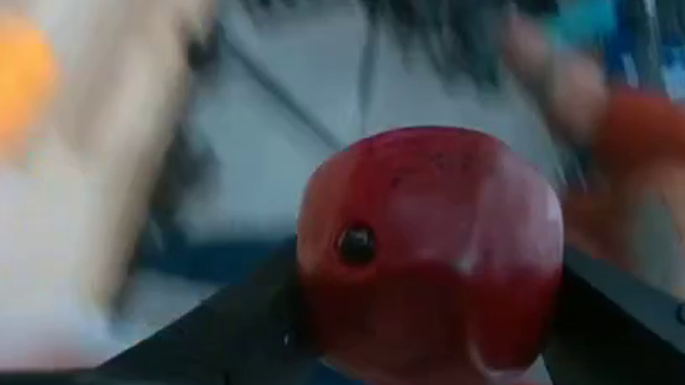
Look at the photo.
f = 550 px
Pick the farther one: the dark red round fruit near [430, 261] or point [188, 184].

point [188, 184]

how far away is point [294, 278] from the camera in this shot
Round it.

3 inches

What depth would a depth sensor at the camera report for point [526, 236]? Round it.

3 inches

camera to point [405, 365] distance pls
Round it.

3 inches

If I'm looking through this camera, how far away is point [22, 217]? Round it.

15 inches

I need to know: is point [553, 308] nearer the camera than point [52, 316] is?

yes

